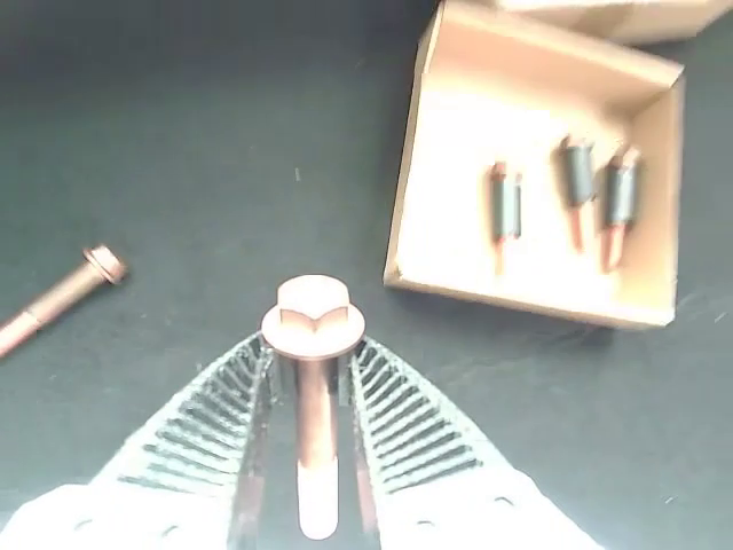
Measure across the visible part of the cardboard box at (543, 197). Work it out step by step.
Actual size: about 14.9 cm
Edges: (526, 310), (569, 30)
Size in pixels = sqrt((569 - 526)^2 + (310 - 30)^2) = 283 px
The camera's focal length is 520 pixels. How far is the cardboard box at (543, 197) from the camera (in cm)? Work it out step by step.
Distance from the camera = focal length * actual size / size in pixels = 520 * 14.9 / 283 = 27.4 cm
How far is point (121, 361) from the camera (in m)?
0.25
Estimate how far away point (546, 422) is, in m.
0.29
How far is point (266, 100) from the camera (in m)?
0.28
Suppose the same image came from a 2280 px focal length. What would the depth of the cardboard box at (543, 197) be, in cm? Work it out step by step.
Distance from the camera = focal length * actual size / size in pixels = 2280 * 14.9 / 283 = 120.0 cm
